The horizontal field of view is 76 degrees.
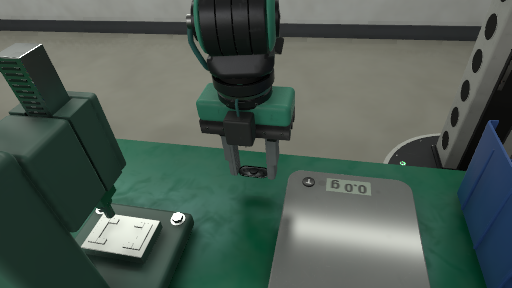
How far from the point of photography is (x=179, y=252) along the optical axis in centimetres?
40.4

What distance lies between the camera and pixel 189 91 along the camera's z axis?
2158 mm

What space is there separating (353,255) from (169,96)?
1.919 metres

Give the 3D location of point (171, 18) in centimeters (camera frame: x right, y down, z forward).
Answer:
(-72.7, -107.9, 283.5)

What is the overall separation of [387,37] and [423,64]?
44.8 cm

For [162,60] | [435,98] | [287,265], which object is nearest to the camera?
[287,265]

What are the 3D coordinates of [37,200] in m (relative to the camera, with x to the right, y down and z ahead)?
(-0.163, 0.042, 0.246)

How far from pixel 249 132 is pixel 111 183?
0.150 m

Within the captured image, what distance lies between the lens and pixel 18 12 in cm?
311.8

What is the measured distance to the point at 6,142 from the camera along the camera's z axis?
0.244m

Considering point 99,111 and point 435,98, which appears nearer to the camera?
point 99,111

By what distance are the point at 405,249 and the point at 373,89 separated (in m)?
1.800

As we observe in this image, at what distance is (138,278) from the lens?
0.370m

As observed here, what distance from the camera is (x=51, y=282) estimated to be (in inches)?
10.48

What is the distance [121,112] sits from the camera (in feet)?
6.628

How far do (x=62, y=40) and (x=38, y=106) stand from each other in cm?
326.8

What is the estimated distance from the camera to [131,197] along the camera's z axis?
0.496m

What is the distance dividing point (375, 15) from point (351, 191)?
2398 mm

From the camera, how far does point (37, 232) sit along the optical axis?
249 mm

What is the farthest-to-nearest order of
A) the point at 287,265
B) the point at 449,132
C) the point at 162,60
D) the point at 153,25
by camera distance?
1. the point at 153,25
2. the point at 162,60
3. the point at 449,132
4. the point at 287,265

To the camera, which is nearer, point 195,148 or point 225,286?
point 225,286

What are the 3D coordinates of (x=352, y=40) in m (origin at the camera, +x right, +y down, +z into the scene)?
(0.757, -0.812, 2.587)

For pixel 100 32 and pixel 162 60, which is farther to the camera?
pixel 100 32
